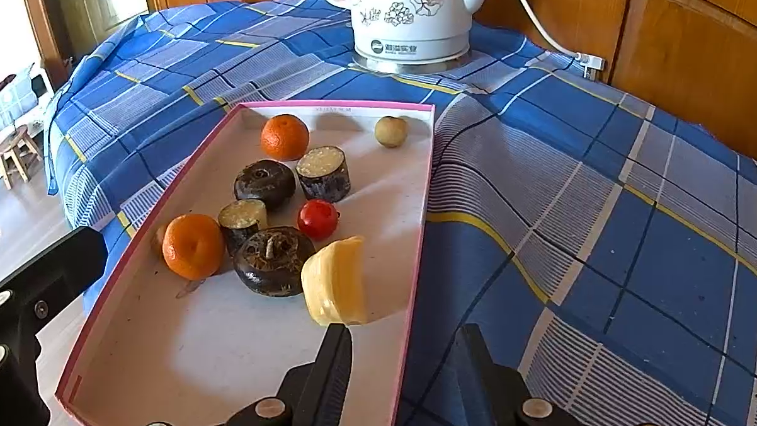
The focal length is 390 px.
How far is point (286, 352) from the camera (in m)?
0.197
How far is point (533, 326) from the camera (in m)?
0.202
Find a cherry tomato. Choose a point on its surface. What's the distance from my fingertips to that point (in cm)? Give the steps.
Where the fingertips would meet: at (405, 338), depth ≈ 12.9 cm
Cherry tomato: at (317, 215), depth ≈ 23.7 cm
Ahead = object depth - fingertip depth = 23.7 - 12.9 = 10.8 cm
Right of the fingertips ≈ -5.4 cm
Down from the fingertips ≈ -4.6 cm
Total distance = √(ahead² + right² + down²) = √(10.8² + (-5.4)² + (-4.6)²) = 12.9 cm
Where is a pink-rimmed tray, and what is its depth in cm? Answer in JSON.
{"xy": [157, 352], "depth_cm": 19.1}
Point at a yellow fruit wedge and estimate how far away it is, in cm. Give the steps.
Position in the image: (332, 275)
Edge pixels: (302, 283), (362, 280)
Size in pixels = √((362 - 302)² + (283 - 280)²) = 60 px
Physical size ≈ 3.1 cm
Depth = focal length × physical size / size in pixels = 390 × 3.1 / 60 = 20.1 cm
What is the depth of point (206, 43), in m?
0.581
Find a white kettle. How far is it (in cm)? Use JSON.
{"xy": [412, 2], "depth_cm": 36.8}
